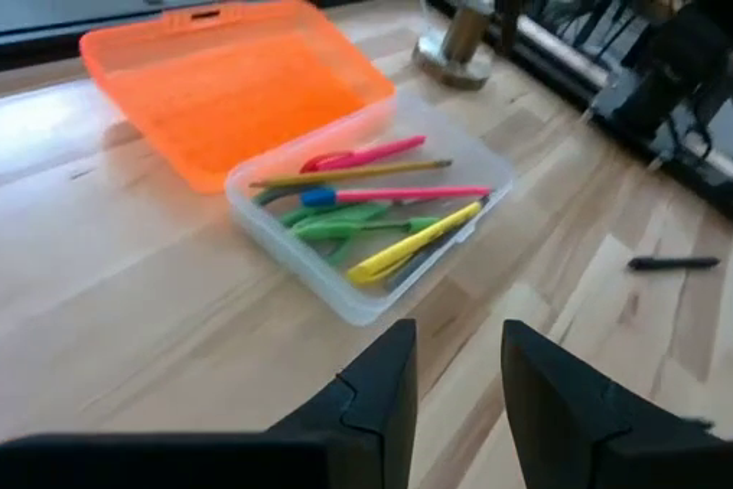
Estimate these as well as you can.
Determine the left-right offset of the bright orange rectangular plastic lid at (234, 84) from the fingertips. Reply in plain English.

I'd say 0.165 metres to the left.

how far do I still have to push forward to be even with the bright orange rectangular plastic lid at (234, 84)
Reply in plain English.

The bright orange rectangular plastic lid at (234, 84) is 0.308 metres ahead.

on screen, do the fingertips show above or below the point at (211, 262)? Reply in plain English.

In the picture, the fingertips are below the point at (211, 262).

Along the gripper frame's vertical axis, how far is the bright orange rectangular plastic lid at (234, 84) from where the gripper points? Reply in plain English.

Jog 0.064 metres up.

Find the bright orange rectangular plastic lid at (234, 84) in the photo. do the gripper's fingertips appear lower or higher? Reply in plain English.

The gripper's fingertips are lower in the photo.

